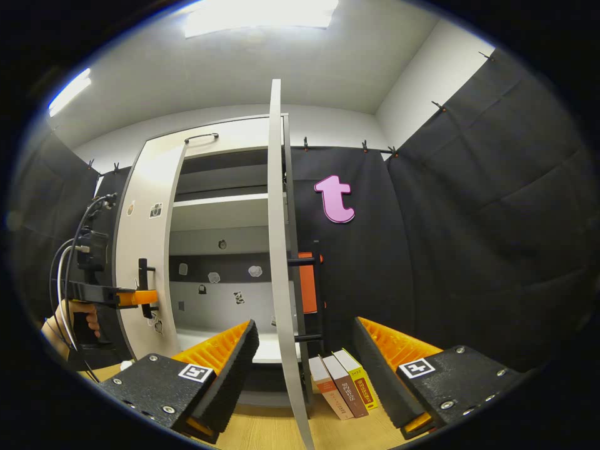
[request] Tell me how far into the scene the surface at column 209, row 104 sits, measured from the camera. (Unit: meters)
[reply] About 1.539 m.
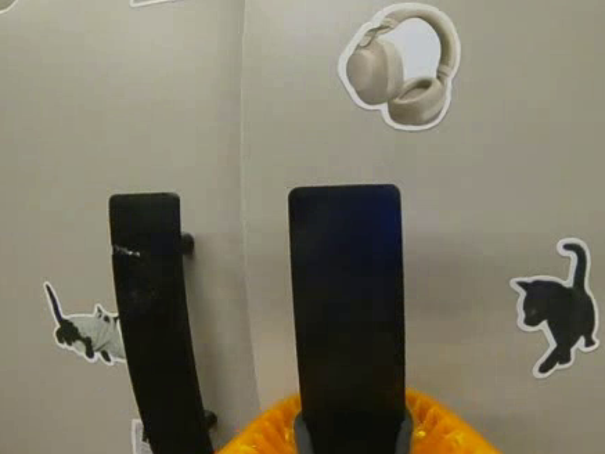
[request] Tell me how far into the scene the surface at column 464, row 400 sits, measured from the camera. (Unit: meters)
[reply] About 0.166 m.
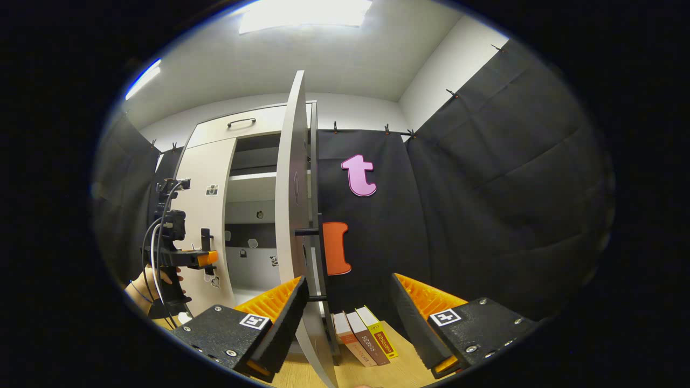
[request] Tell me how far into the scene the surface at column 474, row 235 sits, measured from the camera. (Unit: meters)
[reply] About 0.538 m.
